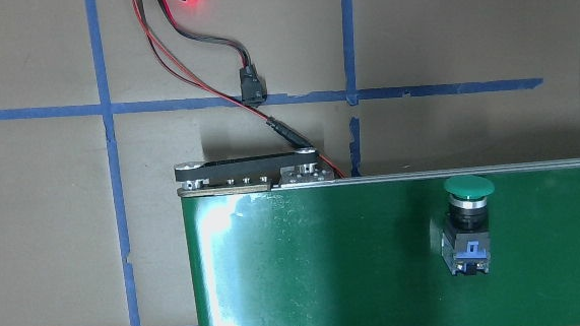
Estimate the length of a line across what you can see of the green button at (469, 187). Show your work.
Real span ≈ 3.8 cm
Edge pixels: (445, 187), (494, 187)
Span in the image = 494 - 445 = 49 px
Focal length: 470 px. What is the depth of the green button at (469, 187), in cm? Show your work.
Distance = focal length * real span / span in the image = 470 * 3.8 / 49 = 36.4 cm
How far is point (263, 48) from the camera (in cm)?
44.9
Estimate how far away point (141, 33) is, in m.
0.446
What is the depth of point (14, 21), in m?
0.443
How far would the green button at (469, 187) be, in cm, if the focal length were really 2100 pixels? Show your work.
Distance = focal length * real span / span in the image = 2100 * 3.8 / 49 = 162.9 cm
